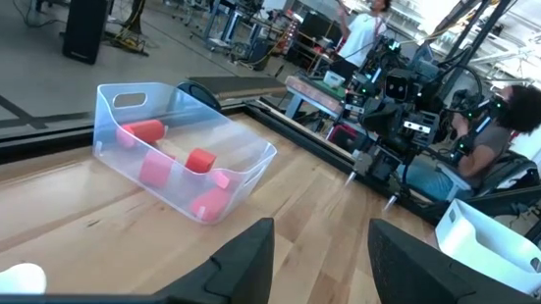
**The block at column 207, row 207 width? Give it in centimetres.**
3.1

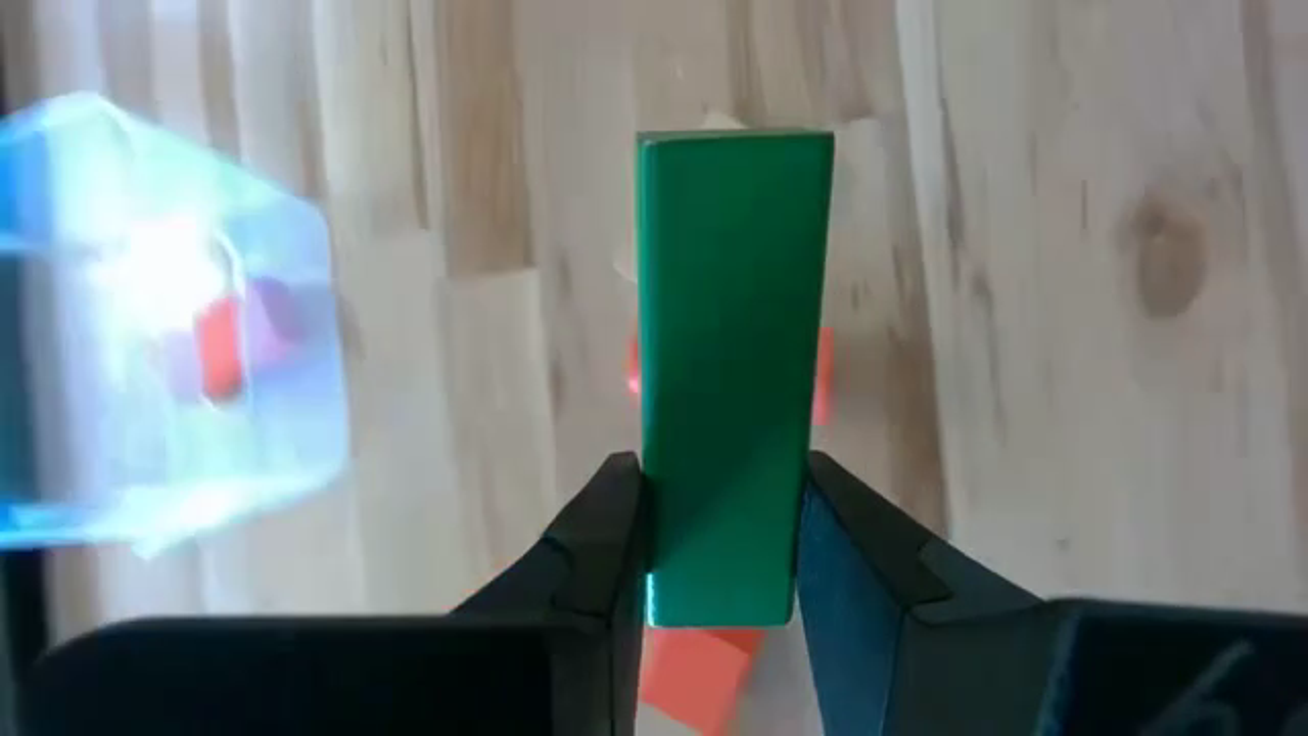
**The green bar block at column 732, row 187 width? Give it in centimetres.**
2.1

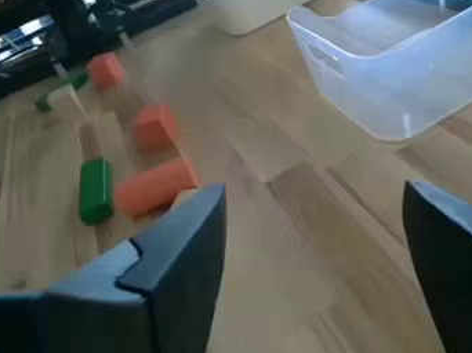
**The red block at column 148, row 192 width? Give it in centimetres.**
3.0

